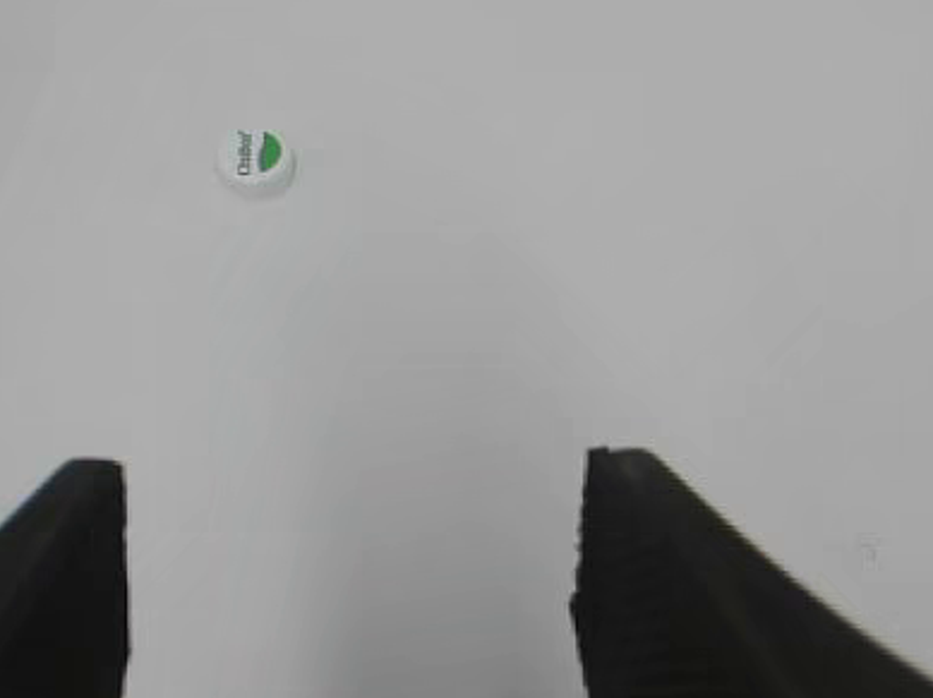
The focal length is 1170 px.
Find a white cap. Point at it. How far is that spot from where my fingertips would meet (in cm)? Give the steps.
Where the fingertips would meet: at (355, 543), depth: about 12.1 cm
White cap: at (257, 161), depth: about 47.1 cm
Forward = object depth - fingertip depth = 47.1 - 12.1 = 35.0 cm
Right of the fingertips: about -4.3 cm
Down from the fingertips: about -8.0 cm
Distance = sqrt(forward^2 + right^2 + down^2) = sqrt(35.0^2 + (-4.3)^2 + (-8.0)^2) = 36.2 cm
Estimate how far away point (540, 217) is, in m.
0.470
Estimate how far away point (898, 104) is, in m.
0.510
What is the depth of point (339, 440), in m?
0.410
